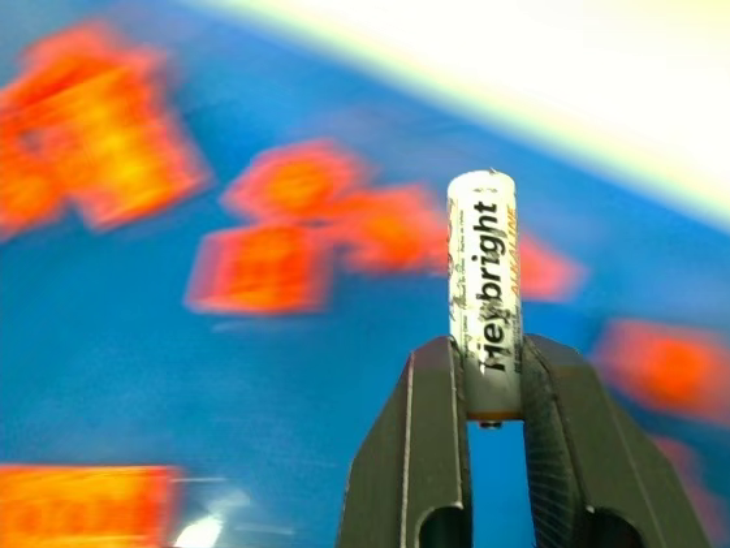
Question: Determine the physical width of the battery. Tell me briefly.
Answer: Just about 1.3 cm.

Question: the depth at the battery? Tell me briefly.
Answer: Roughly 9.8 cm from the viewpoint.

